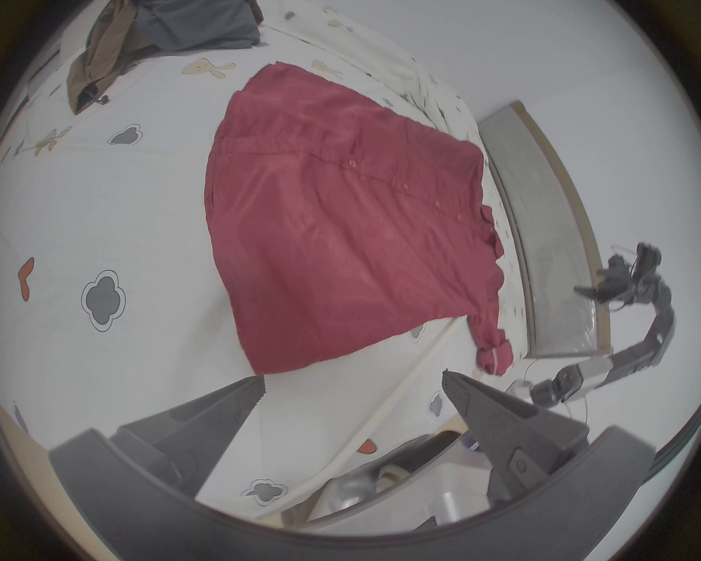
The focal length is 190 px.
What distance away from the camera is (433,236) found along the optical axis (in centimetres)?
29.8

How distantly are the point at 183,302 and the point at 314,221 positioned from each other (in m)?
0.14

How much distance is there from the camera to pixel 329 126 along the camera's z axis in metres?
0.22

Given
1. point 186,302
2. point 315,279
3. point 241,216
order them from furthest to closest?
point 315,279, point 241,216, point 186,302

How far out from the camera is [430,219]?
1.008 feet

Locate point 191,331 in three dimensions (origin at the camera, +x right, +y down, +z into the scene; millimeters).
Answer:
(-121, 37, 115)

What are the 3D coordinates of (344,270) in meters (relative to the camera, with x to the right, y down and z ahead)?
(-0.006, -0.012, 0.192)

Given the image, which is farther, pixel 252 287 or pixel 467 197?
pixel 467 197

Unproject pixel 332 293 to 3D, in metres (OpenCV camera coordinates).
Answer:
(-0.017, 0.011, 0.179)

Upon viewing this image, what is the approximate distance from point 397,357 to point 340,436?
0.356ft

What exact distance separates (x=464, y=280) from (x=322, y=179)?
291mm

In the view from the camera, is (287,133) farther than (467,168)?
No

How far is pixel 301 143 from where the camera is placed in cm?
18.6

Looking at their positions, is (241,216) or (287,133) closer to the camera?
(241,216)

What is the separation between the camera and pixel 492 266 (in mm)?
409

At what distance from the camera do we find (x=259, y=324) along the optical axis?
0.13 meters

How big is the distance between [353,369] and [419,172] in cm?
35.3

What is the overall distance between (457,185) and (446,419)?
510 mm

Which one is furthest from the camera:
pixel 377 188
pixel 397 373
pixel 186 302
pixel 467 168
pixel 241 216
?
pixel 467 168

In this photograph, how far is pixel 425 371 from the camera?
0.24 metres

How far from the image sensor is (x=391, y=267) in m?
0.23

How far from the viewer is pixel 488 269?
0.39m

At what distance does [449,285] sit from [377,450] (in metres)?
0.26
